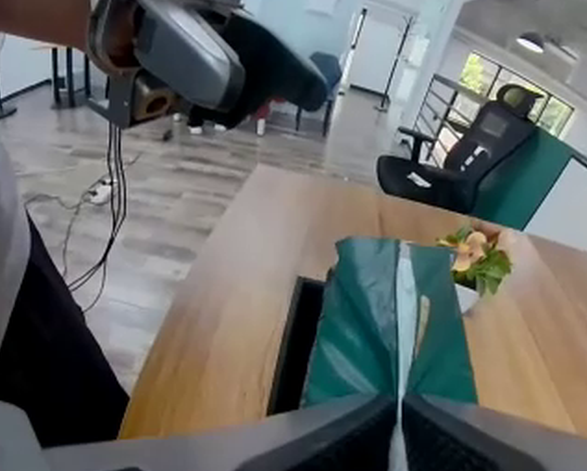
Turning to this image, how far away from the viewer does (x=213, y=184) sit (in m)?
2.07

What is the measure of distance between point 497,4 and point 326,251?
5906 mm

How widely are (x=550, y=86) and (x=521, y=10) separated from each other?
1.61 m

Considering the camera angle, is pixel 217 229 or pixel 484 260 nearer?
pixel 484 260

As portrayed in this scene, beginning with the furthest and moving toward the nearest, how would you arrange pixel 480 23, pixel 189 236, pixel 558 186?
1. pixel 480 23
2. pixel 189 236
3. pixel 558 186

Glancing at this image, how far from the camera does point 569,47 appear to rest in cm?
292.7

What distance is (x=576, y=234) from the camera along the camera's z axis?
2.049ft

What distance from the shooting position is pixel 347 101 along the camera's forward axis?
479.4 cm

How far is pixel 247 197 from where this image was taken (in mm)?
537

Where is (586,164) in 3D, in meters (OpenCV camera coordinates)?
(1.003, -0.295, 0.616)

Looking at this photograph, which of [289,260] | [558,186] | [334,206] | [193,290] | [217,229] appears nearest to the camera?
[193,290]

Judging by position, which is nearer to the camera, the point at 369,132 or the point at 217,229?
the point at 217,229

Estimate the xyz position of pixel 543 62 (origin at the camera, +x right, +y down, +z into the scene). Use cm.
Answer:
(426.5, -350.6, 335.0)

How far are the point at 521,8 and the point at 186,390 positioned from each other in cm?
632.8

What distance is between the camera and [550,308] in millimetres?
364

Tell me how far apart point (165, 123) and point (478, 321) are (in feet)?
10.70

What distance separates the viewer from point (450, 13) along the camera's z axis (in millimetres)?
2457

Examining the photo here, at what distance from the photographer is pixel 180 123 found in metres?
2.92

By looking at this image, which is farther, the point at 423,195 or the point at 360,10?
the point at 360,10

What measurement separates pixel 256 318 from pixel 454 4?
12.732ft

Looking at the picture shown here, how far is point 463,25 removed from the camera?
3.68 m

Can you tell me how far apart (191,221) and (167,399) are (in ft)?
5.12

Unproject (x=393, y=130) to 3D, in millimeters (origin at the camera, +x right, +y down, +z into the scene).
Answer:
(1348, -1547, 3747)
